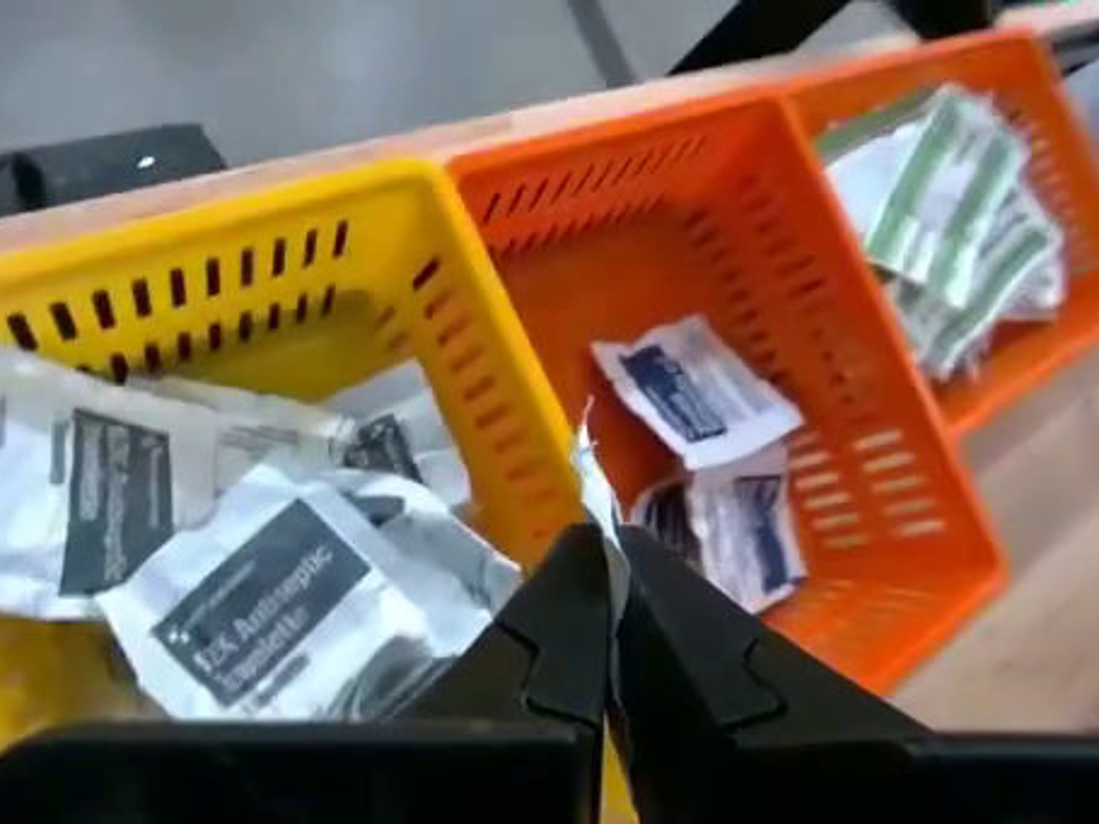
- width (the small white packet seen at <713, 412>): 4.7 centimeters.
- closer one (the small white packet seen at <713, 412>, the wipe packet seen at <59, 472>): The wipe packet.
